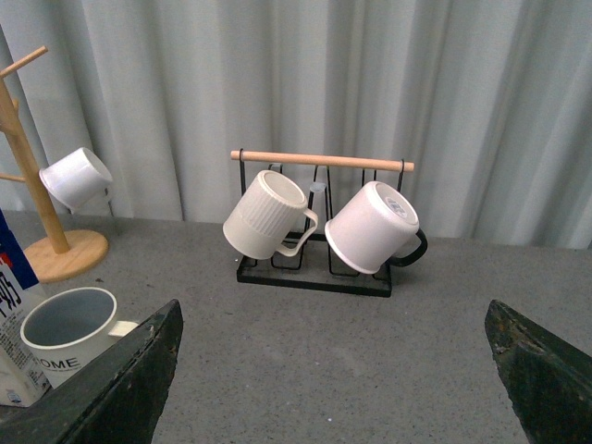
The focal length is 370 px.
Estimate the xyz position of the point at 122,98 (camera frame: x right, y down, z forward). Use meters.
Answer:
(-0.271, -0.199, 0.568)

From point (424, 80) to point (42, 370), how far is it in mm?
616

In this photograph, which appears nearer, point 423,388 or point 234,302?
point 423,388

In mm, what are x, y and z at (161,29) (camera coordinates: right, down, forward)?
(-202, -294, 544)

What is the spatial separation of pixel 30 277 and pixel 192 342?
186mm

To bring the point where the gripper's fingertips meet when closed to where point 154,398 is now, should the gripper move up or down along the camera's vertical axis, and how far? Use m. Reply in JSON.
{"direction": "down", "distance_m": 0.017}

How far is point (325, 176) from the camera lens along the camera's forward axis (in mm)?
547

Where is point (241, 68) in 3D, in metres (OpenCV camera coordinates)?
(-0.083, -0.238, 0.553)

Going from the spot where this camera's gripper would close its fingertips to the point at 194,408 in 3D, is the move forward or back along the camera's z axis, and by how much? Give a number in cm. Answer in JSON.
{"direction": "forward", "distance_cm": 27.3}

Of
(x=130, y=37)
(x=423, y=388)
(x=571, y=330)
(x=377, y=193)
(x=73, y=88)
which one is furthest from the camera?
(x=73, y=88)

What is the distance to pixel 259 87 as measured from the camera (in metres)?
0.578

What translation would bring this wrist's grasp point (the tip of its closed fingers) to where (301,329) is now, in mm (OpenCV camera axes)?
(-2, 109, 369)

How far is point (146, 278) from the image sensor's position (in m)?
0.553

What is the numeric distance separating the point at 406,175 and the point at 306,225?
15.5cm

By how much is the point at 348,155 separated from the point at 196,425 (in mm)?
475

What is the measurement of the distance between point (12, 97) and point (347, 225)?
57.5 cm

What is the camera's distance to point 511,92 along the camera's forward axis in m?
0.566

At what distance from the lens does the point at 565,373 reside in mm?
72

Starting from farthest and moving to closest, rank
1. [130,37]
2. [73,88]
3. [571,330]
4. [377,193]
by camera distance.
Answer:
[73,88] → [130,37] → [571,330] → [377,193]

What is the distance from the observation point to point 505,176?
64.1 cm

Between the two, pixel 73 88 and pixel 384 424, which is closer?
pixel 384 424

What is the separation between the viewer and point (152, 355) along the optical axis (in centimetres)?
8.0

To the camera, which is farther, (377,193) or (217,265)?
(217,265)

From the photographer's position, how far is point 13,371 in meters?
0.342

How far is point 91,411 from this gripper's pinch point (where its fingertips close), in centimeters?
5.8

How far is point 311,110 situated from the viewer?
58.2 cm

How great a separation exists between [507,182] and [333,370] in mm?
467
